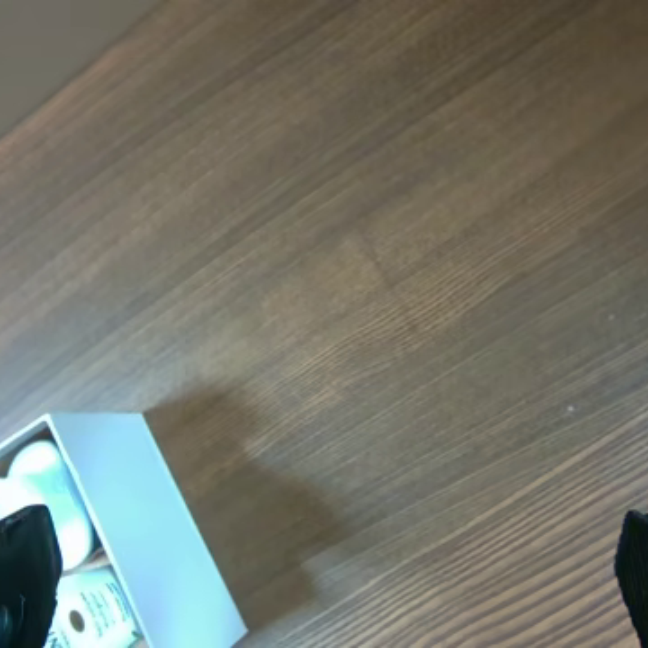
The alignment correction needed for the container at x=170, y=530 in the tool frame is 5.1 in left and 9.1 in down.
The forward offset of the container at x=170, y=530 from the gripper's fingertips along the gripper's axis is 9.4 in.
